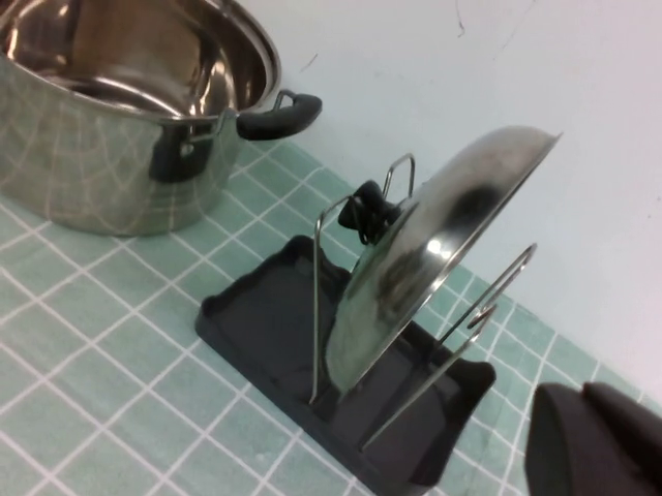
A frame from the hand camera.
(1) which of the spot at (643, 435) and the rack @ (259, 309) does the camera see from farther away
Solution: The rack @ (259, 309).
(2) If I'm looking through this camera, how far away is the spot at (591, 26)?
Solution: 469 millimetres.
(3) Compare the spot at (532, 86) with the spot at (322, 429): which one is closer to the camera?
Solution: The spot at (322, 429).
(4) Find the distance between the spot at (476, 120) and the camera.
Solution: 552 millimetres.
